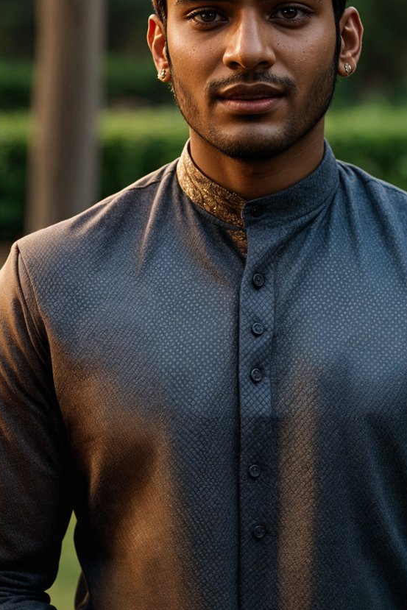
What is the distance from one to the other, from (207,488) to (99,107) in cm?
360

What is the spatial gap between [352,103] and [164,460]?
3025 cm

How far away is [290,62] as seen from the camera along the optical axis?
1.77m

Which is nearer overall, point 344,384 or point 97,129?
point 344,384

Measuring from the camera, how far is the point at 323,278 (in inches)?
72.7

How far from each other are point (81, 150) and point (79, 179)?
12 centimetres

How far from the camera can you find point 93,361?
1.81 meters

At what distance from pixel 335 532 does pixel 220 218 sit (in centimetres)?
56

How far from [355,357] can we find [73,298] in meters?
0.47

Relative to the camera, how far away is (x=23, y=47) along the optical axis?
3276cm

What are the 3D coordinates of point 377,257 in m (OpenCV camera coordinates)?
(0.29, -0.08, 1.87)

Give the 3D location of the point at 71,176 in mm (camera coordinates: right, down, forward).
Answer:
(-545, -531, 4714)

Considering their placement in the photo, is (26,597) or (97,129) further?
(97,129)

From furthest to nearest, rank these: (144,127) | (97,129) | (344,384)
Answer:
(144,127)
(97,129)
(344,384)

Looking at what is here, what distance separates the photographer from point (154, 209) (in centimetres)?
195

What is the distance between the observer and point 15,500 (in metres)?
1.86

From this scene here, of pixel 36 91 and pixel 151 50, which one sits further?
pixel 36 91

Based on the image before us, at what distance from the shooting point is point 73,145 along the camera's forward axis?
4.72 m

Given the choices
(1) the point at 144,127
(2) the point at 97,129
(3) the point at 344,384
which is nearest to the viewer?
(3) the point at 344,384

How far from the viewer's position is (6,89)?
2783cm

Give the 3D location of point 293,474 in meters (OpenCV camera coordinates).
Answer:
(0.14, 0.27, 1.75)

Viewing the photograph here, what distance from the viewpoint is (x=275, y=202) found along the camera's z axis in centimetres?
188

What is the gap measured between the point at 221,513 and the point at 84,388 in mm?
295
